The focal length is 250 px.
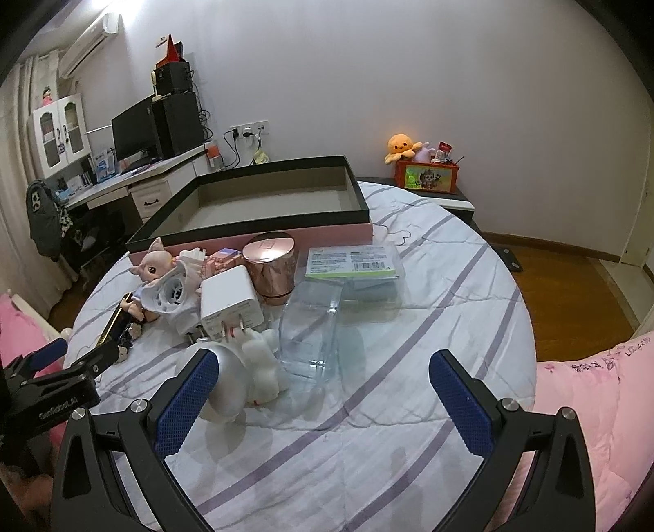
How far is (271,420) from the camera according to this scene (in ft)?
0.46

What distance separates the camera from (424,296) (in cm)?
21.2

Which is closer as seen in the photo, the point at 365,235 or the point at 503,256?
the point at 365,235

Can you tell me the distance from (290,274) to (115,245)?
1.99 meters

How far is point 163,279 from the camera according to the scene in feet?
0.64

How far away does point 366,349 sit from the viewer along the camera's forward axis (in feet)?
0.58

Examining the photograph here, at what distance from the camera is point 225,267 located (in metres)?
0.20

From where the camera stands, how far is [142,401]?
63mm

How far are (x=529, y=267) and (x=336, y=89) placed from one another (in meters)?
1.62

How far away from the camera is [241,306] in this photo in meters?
0.15

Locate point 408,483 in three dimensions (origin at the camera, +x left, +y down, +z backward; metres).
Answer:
(-0.047, 0.112, -0.100)

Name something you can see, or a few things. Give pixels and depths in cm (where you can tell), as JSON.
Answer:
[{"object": "clear plastic case", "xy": [312, 327]}, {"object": "green-labelled pack", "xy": [351, 262], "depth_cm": 20.7}, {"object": "doll", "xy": [157, 266], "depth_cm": 21.1}, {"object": "white charger", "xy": [229, 301], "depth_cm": 15.6}, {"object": "rose-gold jar", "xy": [270, 266], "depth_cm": 20.1}]

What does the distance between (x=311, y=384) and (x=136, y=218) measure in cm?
241.3

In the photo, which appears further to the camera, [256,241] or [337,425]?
[256,241]

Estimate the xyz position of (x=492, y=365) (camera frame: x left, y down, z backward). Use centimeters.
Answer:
(-12.5, 6.2, -14.7)

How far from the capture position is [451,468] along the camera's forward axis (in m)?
0.10

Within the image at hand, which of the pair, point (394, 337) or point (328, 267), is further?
point (328, 267)

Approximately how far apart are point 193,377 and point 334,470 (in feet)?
0.30
